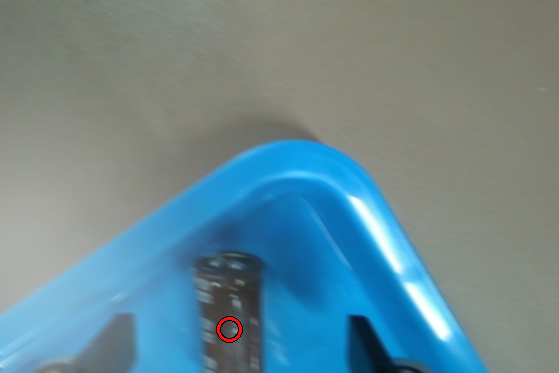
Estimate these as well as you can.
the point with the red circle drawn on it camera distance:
0.139 meters.
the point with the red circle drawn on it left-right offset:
Left: 0.003 meters.
